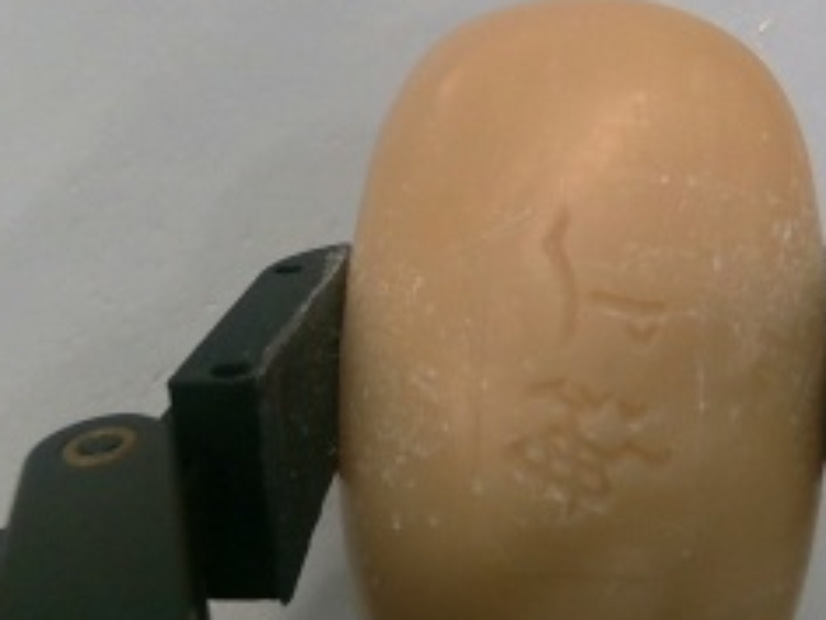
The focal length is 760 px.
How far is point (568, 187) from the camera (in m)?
0.083
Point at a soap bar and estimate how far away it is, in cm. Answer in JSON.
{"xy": [586, 313], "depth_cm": 8.1}
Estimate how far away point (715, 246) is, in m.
0.084
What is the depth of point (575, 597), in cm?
8.2
